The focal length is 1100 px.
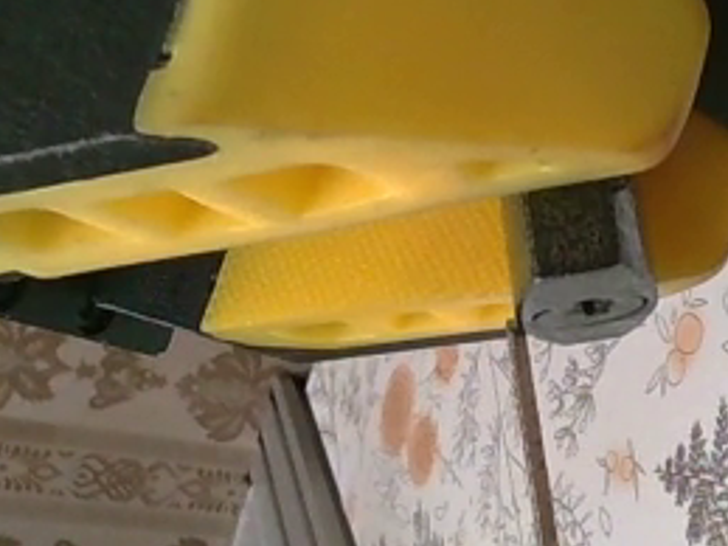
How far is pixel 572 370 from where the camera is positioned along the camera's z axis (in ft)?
1.110

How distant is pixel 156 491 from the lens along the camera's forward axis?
2.395 ft

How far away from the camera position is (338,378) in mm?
584

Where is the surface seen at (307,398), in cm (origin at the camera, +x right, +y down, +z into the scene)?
(-3.1, 7.4, 66.5)

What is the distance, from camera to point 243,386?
0.715 m

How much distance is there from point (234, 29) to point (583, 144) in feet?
0.090

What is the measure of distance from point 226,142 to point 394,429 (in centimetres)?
41.4

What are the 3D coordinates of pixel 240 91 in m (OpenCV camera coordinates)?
(-0.008, -0.012, 0.075)

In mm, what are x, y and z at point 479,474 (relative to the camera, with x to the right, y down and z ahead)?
(41, 72, 392)

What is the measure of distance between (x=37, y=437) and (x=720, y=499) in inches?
20.74

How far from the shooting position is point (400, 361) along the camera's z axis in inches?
19.47

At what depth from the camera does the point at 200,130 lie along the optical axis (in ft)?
0.249

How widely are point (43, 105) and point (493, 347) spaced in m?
0.329

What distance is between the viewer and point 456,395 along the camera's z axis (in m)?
0.426

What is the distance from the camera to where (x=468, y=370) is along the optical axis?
418mm

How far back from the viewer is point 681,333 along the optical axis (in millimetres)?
283

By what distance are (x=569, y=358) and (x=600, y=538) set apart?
6.0 cm

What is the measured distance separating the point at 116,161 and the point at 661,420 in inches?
9.15
